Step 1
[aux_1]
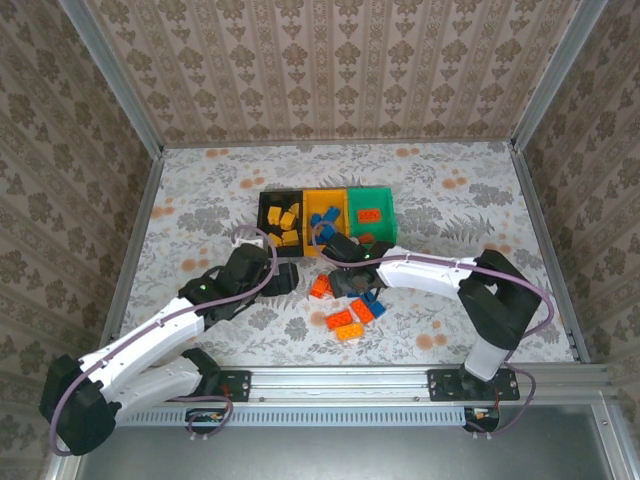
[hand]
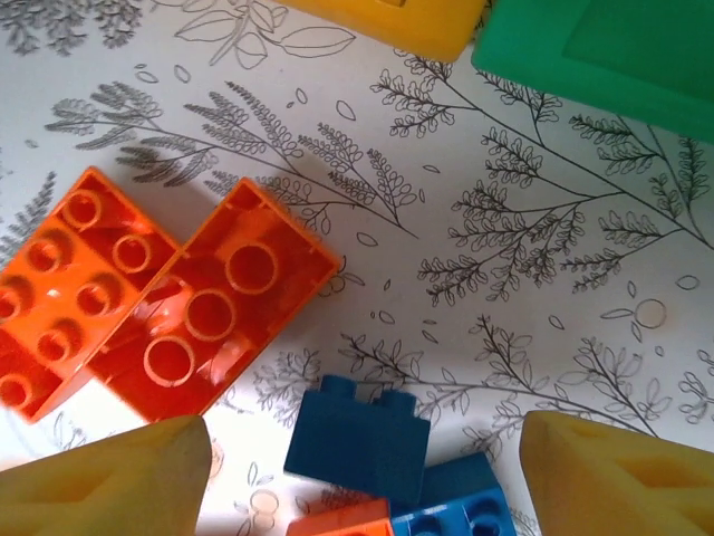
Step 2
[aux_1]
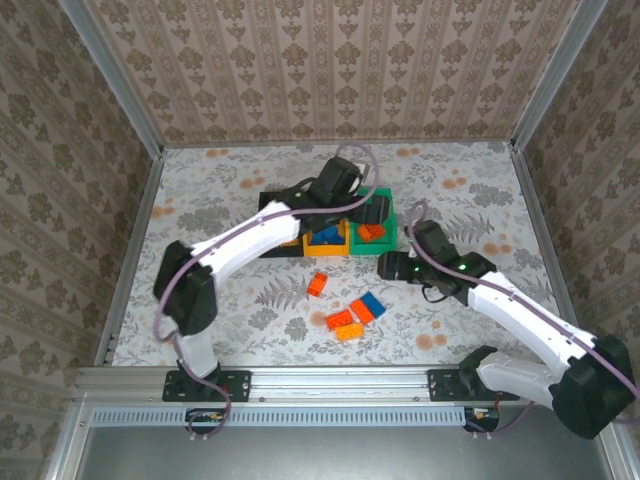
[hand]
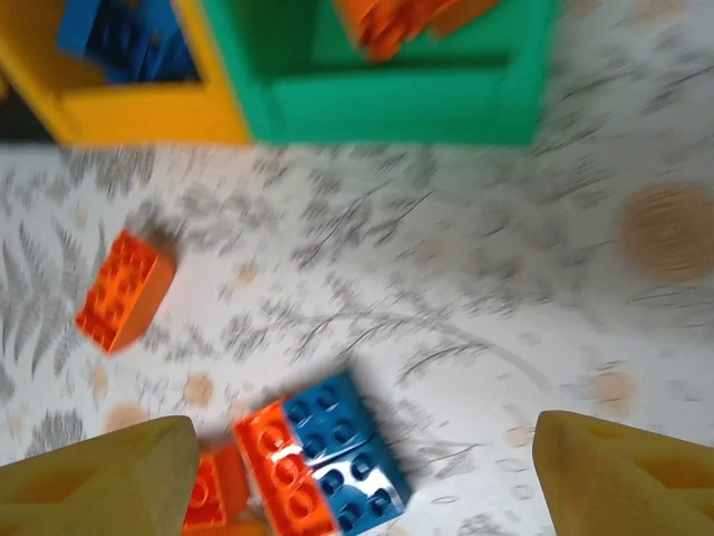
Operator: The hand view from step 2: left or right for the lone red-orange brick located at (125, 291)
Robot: left
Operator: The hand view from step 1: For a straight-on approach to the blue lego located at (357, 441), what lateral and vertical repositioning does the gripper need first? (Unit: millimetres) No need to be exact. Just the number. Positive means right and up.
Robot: [-2, -8]
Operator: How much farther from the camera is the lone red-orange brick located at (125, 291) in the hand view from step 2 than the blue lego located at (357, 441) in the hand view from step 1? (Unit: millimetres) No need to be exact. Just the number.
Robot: 129
